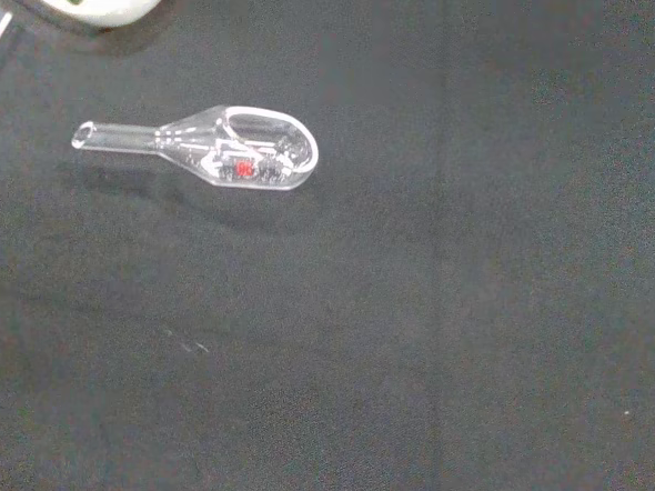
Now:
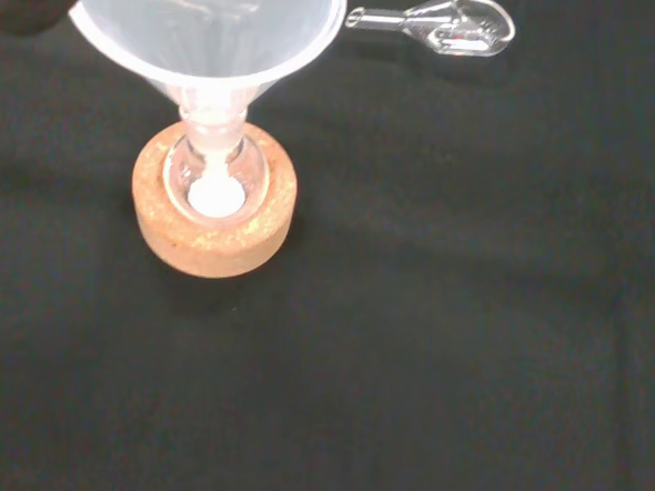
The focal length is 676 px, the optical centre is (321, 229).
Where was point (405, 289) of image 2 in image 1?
out of view
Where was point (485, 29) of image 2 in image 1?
[281, 153]
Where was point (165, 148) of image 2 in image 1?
out of view
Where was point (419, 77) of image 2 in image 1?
[179, 219]
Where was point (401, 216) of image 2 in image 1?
[102, 450]
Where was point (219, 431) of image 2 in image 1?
out of view
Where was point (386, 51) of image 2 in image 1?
[138, 181]
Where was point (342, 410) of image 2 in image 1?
out of view
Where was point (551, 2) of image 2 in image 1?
[383, 118]
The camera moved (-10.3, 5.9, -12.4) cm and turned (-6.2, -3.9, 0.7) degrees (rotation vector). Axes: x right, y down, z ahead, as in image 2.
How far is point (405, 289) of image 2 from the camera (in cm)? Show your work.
Same point in image 1: out of view, so can't triangulate
Depth by eye ~ 35.3 cm
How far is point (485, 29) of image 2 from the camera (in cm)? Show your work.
Same point in image 1: (281, 153)
Lens distortion: small
Corrected for the turn = (281, 153) rotated by (6.2, 3.9, -0.7) degrees = (325, 78)
Shift in x = 325 - 485 = -160 px
Pixels from centre = 325 - 321 = 4 px
Depth = (focal length * move right - pixels from centre * move ahead) / shift = (676 * (-10.3) - 4 * (-12.4)) / (-160) = (-6962.8 - (-49.6)) / (-160) = -6913.2 / (-160) = 43.2 cm
